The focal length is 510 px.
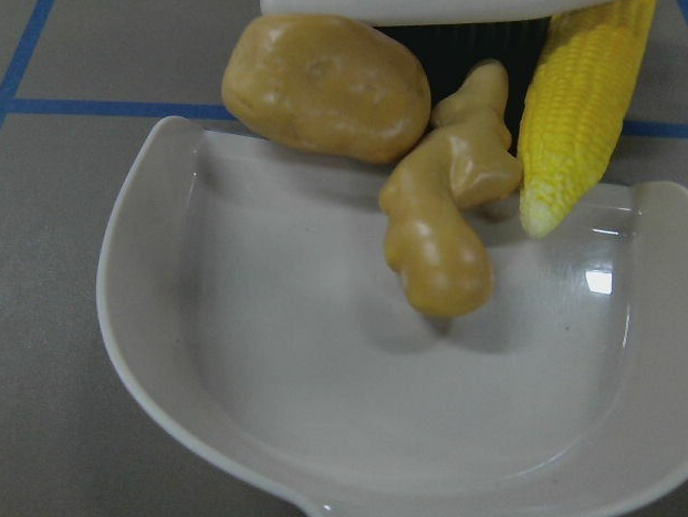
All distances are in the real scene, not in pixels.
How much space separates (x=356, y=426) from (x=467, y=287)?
0.068 m

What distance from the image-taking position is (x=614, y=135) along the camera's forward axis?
21.3 cm

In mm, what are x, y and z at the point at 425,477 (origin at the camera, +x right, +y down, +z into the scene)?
(30, 81, 189)

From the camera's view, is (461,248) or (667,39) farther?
(667,39)

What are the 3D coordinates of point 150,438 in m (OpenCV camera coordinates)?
(-0.073, 0.069, 0.195)

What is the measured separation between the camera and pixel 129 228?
0.644ft

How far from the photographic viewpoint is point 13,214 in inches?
9.37

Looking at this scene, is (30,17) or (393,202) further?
(30,17)

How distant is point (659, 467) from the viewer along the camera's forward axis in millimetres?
151

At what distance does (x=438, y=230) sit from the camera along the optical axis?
7.57 inches

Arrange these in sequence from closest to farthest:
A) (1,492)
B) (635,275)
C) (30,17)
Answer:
(1,492), (635,275), (30,17)

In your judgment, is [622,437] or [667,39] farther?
[667,39]

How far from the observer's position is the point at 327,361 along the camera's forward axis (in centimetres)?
20.9

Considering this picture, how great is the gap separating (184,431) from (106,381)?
0.084 m

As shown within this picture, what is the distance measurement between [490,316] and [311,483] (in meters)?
0.100

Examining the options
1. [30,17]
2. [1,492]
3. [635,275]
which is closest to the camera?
[1,492]

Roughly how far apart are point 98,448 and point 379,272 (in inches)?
5.17

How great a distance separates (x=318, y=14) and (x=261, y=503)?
190 millimetres

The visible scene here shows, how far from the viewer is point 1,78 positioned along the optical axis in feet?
0.907

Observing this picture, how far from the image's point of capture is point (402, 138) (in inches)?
8.63

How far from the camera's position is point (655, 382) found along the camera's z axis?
19.3 centimetres

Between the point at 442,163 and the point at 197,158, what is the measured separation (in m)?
0.115

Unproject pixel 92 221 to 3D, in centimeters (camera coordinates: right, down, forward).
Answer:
(-11.6, -1.7, 23.7)
